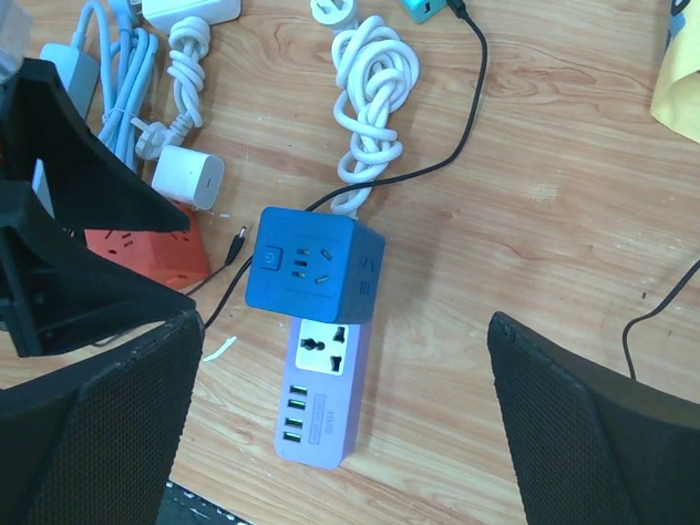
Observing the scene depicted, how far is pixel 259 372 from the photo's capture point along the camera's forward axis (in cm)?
36.4

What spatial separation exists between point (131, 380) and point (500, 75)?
0.321 m

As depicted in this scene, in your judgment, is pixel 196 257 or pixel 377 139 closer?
pixel 377 139

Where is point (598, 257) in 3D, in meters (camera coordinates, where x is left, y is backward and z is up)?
(-0.162, -0.305, 0.003)

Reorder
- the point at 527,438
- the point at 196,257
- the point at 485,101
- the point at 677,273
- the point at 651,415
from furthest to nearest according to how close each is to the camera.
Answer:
the point at 196,257 > the point at 485,101 > the point at 677,273 > the point at 527,438 > the point at 651,415

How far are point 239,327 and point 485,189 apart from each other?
211 mm

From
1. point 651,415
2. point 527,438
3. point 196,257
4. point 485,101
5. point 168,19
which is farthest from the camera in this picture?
point 168,19

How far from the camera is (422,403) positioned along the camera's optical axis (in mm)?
327

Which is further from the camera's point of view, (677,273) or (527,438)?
(677,273)

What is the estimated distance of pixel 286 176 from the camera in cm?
37.6

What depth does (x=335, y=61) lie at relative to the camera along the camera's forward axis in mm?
339

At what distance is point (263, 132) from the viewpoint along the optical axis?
1.265 ft

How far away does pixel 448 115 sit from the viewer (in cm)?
34.4

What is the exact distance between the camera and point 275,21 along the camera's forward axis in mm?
394

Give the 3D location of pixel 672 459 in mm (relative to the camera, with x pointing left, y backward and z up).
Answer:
(-41, -60, -25)

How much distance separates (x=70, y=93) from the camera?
0.416 metres

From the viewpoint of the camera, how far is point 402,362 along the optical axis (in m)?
0.334

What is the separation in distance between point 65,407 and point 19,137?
0.194 meters

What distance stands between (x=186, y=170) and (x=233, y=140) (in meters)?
0.048

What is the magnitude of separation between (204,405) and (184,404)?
0.852 ft

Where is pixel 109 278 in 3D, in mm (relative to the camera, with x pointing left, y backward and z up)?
(114, -228, -8)

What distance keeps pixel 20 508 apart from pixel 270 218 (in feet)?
0.701

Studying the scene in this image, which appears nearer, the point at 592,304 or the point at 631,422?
the point at 631,422
